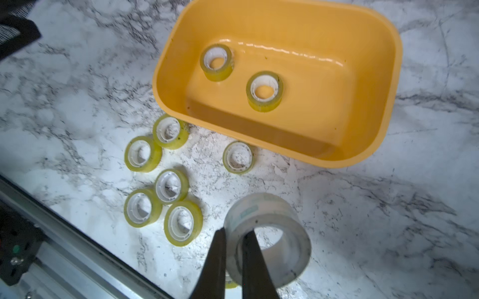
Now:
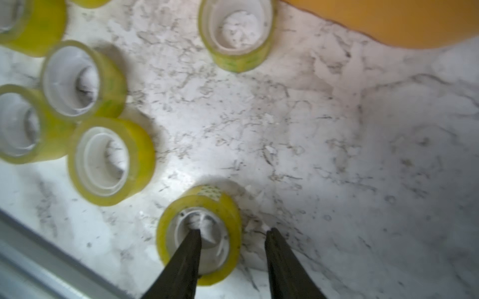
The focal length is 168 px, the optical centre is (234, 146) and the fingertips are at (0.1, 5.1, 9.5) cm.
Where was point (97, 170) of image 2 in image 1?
[175, 228]
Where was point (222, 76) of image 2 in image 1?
[233, 176]
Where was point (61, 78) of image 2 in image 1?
[161, 184]
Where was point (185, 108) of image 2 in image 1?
[217, 193]
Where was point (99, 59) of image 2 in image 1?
[180, 175]
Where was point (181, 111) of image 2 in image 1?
[215, 194]
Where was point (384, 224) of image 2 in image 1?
[322, 247]
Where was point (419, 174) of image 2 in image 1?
[332, 219]
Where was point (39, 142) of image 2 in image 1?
[150, 215]
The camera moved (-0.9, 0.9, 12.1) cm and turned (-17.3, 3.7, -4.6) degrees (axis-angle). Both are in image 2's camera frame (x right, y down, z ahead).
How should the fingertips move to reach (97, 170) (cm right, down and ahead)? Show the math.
In image 1: (175, 228)
Lens distortion: small
Without the rotation = (175, 228) rotated by (17.3, -3.7, 4.6) degrees = (164, 168)
Parallax in x = 164 - 97 = 67 px
Pixels from centre = 164 - 234 = -70 px
Depth = (focal length * move right - pixels from centre * move ahead) / parallax = (168 * (-0.9) - (-70) * 12.1) / 67 = (-151.2 - (-847)) / 67 = 695.8 / 67 = 10.4 cm
Right of the camera = (x - centre x) * depth / focal length = (97 - 234) * 10.4 / 168 = -8.5 cm
Down from the camera = (y - centre y) * depth / focal length = (170 - 146) * 10.4 / 168 = 1.5 cm
From the fingertips = (right, down, depth) - fingertips = (-8.5, 1.5, 10.4) - (0.1, 5.1, 9.5) = (-8.6, -3.6, 0.9) cm
Would closing now pinch that exact spot? no
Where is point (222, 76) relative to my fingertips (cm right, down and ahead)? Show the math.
In image 1: (233, 176)
Lens distortion: small, but non-square pixels can throw off triangulation
Depth by eye ≈ 10.4 cm
Right of the camera ≈ -0.7 cm
Down from the camera ≈ -4.0 cm
From the fingertips = (right, down, depth) - fingertips = (-0.7, -4.0, 10.4) - (0.1, 5.1, 9.5) = (-0.8, -9.1, 0.9) cm
Would closing now pinch that exact spot? no
